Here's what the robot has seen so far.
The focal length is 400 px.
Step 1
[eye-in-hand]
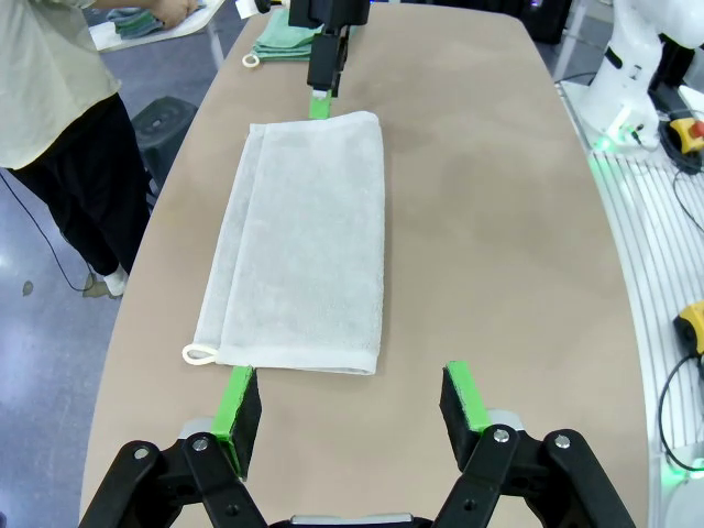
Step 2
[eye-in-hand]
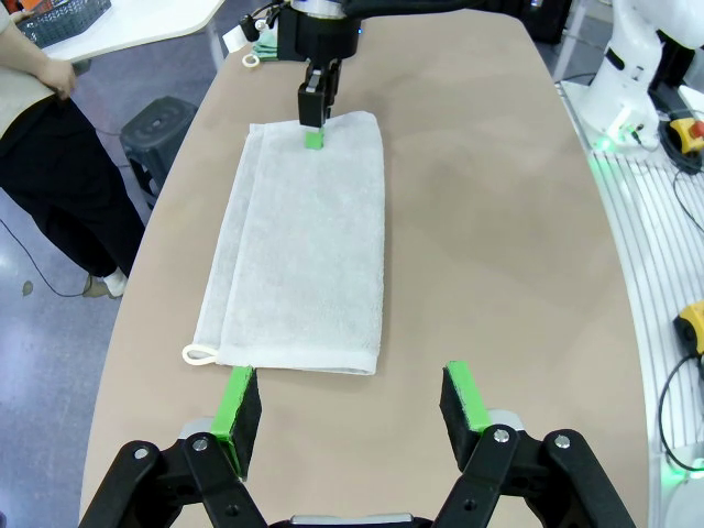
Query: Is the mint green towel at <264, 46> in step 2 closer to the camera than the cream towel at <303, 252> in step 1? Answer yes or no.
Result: no
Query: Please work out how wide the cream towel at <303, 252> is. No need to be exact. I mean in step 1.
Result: 8 inches
